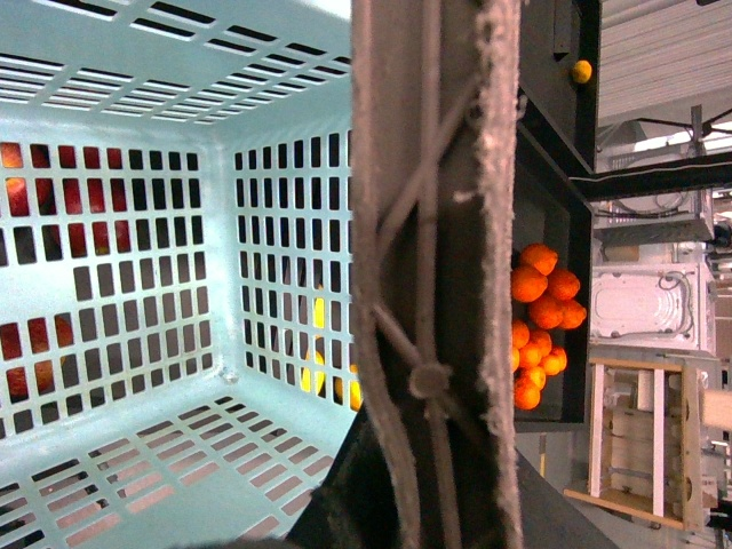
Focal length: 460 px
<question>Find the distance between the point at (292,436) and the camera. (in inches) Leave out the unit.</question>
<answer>11.9</answer>
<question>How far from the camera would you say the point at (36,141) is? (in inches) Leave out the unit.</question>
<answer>10.0</answer>
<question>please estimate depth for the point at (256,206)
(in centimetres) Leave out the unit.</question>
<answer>35.3</answer>
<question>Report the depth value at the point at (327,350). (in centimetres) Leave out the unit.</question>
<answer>31.0</answer>
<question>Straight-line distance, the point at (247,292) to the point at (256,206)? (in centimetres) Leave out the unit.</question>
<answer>6.7</answer>
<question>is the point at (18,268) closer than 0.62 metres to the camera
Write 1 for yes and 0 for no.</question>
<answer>1</answer>
